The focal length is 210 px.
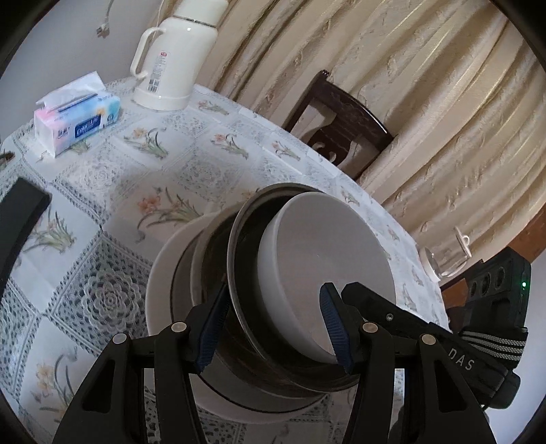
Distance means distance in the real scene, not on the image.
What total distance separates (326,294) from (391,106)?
854 mm

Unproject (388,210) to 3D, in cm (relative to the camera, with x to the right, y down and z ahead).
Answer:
(51.9, -9.3, 84.7)

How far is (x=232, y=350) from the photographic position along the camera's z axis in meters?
0.103

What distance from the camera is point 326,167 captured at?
1.719 ft

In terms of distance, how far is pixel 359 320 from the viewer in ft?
0.261

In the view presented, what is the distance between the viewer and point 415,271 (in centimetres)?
52.7

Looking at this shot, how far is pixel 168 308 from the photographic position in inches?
4.77

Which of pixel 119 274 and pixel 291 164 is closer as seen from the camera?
pixel 119 274

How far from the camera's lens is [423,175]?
692 mm

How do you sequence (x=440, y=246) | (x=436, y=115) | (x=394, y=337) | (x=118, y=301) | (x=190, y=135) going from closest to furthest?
(x=394, y=337) → (x=118, y=301) → (x=190, y=135) → (x=436, y=115) → (x=440, y=246)

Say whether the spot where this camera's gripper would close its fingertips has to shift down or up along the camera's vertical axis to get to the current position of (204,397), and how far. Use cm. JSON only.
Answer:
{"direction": "down", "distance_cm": 7.3}

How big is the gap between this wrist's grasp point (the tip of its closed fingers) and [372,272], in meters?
0.086

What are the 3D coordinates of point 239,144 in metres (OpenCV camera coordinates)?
(-0.065, -0.163, 0.370)

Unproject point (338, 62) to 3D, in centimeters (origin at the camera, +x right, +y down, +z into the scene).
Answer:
(23.6, -61.4, 55.7)

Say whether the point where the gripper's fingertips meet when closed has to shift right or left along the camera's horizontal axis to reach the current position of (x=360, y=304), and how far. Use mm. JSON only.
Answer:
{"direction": "right", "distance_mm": 59}

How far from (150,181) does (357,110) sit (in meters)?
0.741

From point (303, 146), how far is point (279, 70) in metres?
0.332

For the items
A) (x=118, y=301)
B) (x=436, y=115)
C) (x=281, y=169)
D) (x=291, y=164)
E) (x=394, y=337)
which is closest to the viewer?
(x=394, y=337)

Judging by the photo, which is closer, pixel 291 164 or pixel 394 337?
pixel 394 337

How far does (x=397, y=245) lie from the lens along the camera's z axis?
1.760 ft

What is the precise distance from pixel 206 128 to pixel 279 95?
0.490 metres

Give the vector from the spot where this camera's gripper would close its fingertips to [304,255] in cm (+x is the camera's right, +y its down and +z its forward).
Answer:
(2.4, -1.5, 3.2)

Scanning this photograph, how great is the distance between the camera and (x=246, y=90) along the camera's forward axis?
63.3 cm

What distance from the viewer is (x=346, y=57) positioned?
53.7 cm

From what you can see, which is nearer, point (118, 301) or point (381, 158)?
point (118, 301)

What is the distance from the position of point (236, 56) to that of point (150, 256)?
0.755m

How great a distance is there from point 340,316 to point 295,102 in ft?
2.626
